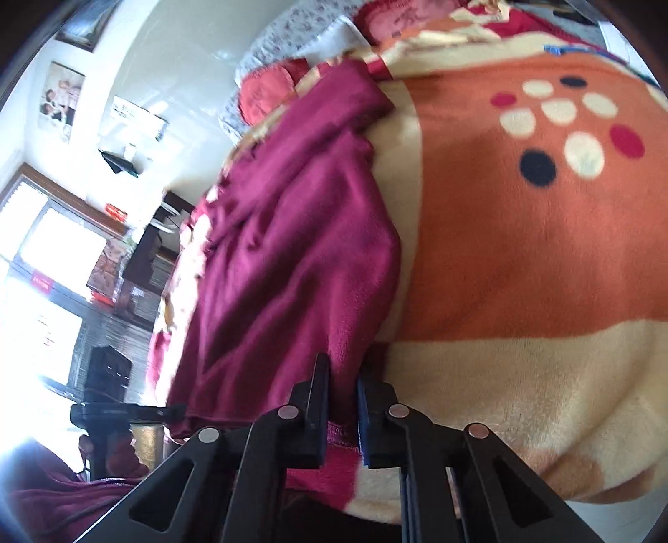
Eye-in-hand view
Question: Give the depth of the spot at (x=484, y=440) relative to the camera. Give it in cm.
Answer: 6.1 centimetres

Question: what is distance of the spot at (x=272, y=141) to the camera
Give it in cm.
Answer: 36.7 centimetres

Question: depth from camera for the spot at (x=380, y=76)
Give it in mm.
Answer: 258 millimetres

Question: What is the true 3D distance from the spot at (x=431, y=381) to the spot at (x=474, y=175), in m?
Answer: 0.142 metres

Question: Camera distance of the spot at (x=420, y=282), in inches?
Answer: 5.8 inches

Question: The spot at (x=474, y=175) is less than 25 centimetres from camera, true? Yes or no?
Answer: yes

